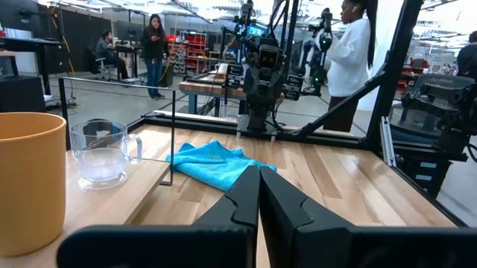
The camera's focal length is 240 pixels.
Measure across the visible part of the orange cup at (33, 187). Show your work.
Actual span ≈ 13.8 cm
Edges: (33, 112), (33, 251)
Apparent span = 251 - 112 = 139 px
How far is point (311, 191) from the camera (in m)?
0.490
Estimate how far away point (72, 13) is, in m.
4.151
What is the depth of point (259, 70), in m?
0.695
